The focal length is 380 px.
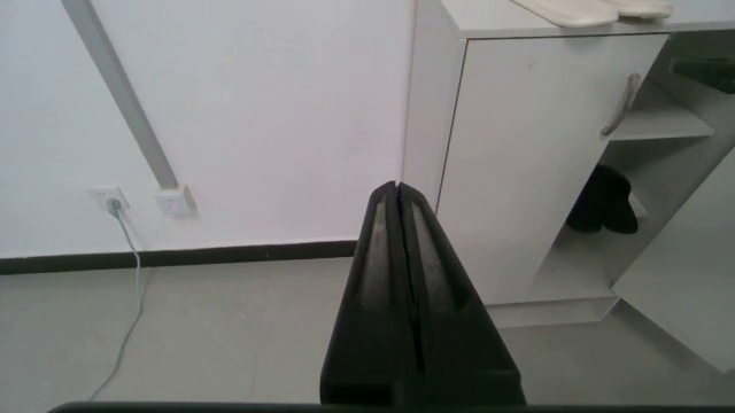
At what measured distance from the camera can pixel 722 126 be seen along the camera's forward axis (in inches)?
21.15

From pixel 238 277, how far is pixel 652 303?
89.4 centimetres

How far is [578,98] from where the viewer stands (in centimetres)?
43.6

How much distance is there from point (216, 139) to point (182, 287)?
410 millimetres

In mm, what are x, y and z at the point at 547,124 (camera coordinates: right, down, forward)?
(224, -106, 457)

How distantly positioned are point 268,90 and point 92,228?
548 millimetres

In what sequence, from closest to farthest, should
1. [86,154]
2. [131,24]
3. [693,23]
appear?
1. [693,23]
2. [131,24]
3. [86,154]

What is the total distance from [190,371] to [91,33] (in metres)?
0.649

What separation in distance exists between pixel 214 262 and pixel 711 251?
100.3 cm

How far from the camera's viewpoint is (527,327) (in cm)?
88.2

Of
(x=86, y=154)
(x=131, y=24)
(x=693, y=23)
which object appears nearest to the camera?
(x=693, y=23)

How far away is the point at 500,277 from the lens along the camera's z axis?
2.292ft

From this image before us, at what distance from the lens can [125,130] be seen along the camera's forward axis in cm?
68.5

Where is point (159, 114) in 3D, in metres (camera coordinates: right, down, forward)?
(-0.367, -0.174, 0.671)

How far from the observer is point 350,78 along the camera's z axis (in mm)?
655

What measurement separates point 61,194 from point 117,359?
0.369 m

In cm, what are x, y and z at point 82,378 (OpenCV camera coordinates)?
(-58.7, 34.9, 77.8)

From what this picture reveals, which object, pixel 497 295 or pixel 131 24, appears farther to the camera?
pixel 497 295

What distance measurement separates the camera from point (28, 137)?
0.682 meters

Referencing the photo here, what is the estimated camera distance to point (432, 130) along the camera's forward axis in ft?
1.654

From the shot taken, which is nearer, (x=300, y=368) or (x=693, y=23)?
(x=693, y=23)

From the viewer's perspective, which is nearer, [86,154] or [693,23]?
[693,23]

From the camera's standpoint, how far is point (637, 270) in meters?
0.705
